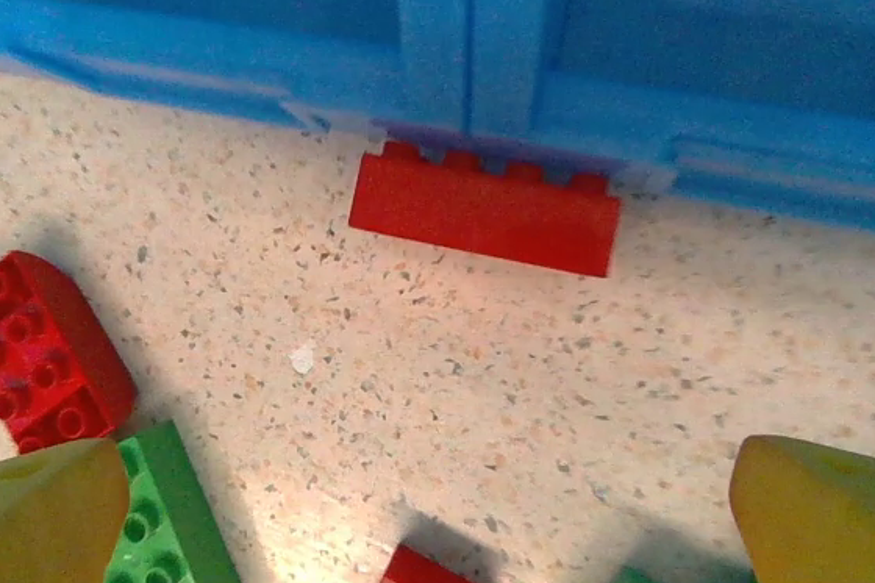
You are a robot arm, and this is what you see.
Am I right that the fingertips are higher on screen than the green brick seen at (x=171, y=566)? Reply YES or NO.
YES.

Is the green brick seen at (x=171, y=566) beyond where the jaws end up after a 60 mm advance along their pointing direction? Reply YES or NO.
NO.

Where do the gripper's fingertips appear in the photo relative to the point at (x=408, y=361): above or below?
In the photo, the gripper's fingertips are below the point at (x=408, y=361).

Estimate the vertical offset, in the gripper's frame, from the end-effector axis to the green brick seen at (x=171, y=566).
It's 85 mm down.

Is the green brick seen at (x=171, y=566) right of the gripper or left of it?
Looks like left.

